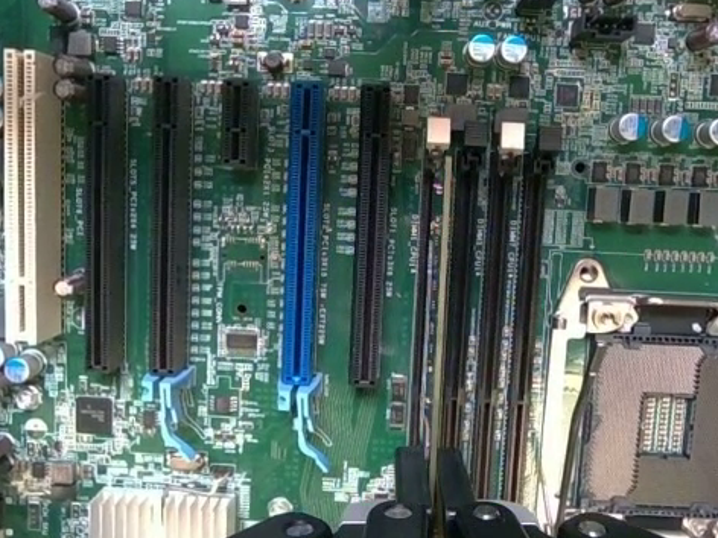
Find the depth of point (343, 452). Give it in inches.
roughly 7.7 in
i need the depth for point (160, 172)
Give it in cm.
roughly 18.3 cm
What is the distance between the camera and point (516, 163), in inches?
roughly 6.8 in
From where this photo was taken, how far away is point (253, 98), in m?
roughly 0.179 m
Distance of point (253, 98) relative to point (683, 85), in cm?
roughly 13.0 cm
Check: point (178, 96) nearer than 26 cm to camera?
yep
